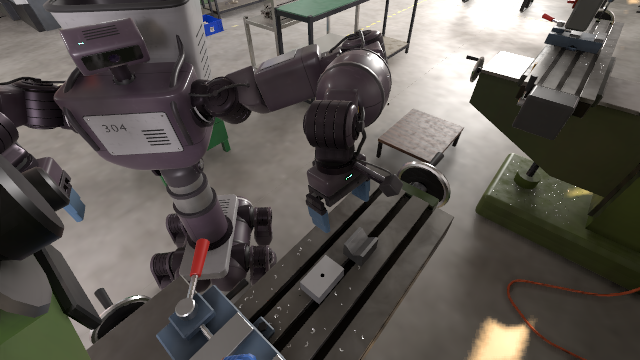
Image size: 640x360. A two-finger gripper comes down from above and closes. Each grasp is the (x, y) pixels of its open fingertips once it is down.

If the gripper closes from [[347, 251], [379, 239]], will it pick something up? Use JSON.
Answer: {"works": false, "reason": "finger_hits_object"}

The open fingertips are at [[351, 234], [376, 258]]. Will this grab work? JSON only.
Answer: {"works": true}

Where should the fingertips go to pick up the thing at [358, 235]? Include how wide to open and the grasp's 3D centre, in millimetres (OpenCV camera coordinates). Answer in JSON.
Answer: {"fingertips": [[343, 242], [378, 254]], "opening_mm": 82, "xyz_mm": [91, 154, 661]}

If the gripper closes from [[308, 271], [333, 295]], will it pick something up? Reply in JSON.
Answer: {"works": true}

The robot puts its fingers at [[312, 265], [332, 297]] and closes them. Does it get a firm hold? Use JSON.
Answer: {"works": true}

